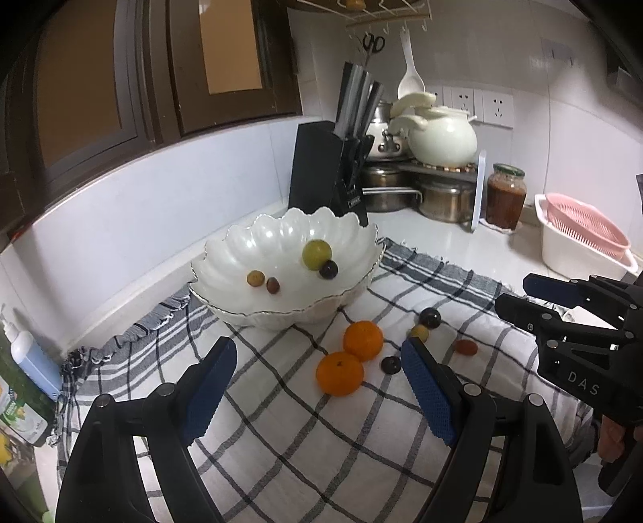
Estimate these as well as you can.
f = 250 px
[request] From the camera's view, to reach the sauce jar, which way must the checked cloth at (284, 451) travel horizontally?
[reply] right
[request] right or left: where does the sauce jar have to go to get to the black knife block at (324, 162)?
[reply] left
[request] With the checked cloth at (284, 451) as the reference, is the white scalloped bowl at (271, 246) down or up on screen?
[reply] up
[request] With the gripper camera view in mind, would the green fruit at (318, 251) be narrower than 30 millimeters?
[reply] no
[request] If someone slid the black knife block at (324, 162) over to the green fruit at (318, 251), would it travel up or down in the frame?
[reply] down
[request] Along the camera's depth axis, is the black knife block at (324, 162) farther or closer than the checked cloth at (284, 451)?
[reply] farther
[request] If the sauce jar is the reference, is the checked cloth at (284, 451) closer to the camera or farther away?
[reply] closer
